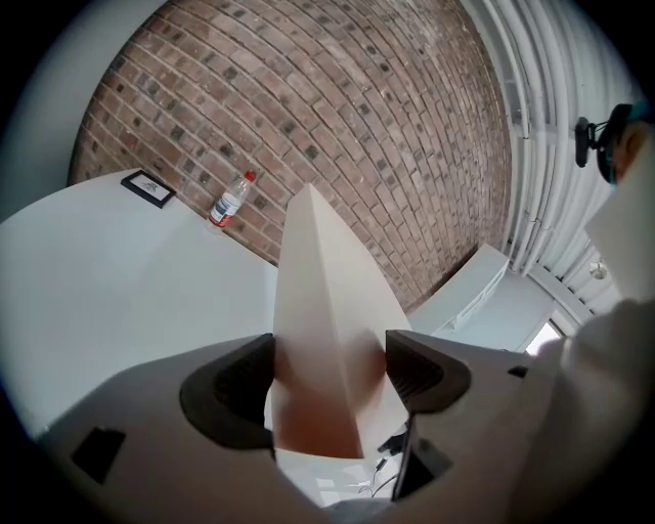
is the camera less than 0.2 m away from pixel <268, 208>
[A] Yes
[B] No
B
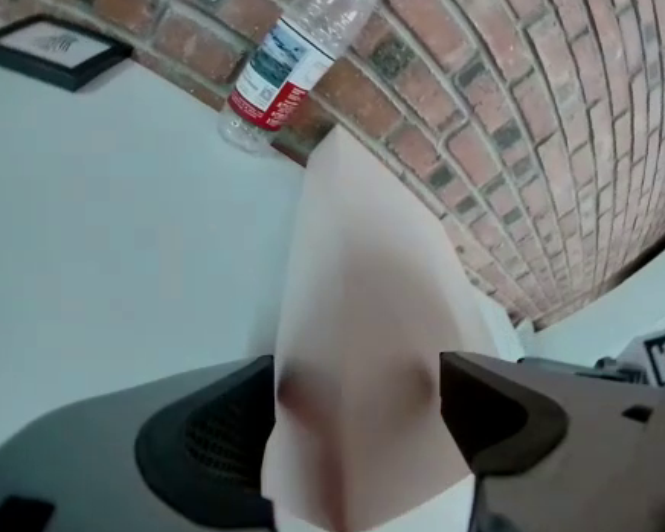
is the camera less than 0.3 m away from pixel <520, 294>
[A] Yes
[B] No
B
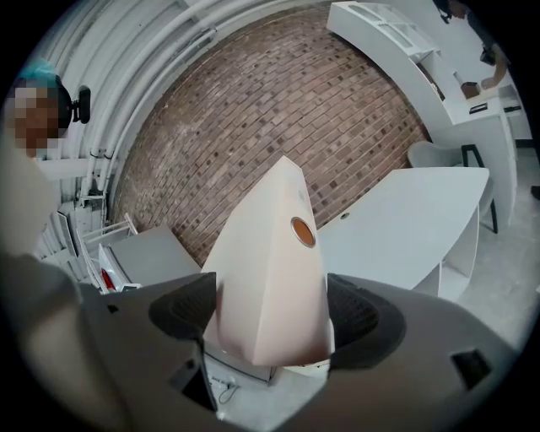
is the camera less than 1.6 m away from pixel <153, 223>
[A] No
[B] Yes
B
